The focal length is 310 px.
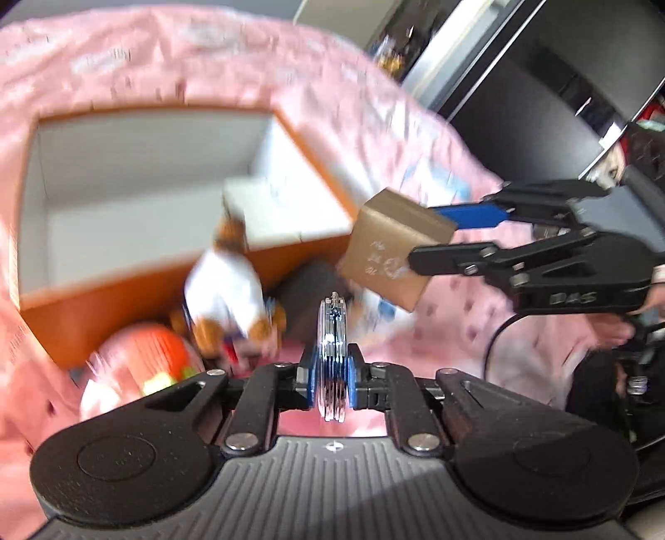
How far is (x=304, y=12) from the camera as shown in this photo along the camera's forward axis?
62.32 inches

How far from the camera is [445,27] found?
96.02 inches

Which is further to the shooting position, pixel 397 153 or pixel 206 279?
pixel 397 153

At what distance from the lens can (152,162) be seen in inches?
11.60

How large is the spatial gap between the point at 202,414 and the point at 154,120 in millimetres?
309

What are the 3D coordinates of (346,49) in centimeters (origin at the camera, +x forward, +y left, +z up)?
(114.1, -5.7, 104.5)

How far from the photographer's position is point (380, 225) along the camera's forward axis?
19.3 cm

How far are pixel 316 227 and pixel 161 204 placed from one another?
0.625 ft

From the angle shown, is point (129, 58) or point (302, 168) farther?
point (129, 58)

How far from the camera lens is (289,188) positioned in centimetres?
37.1

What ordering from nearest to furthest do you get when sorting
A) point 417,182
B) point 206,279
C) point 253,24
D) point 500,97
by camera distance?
point 206,279 → point 417,182 → point 253,24 → point 500,97

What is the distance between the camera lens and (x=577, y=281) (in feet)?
0.404

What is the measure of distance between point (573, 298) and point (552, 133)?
1939 millimetres

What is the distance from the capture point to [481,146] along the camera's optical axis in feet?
5.778

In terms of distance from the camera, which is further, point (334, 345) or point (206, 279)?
point (206, 279)

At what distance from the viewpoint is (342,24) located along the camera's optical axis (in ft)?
5.958

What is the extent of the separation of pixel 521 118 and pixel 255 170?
1.881 metres

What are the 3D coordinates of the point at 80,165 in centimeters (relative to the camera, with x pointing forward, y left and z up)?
(22.8, 26.6, 11.7)

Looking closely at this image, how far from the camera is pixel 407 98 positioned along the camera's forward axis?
965 mm

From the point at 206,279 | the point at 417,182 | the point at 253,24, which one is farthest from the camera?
the point at 253,24

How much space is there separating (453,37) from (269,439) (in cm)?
366.7

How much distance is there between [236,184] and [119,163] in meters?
0.163

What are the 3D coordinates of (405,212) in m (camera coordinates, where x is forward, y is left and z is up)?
(0.199, -0.048, 0.043)
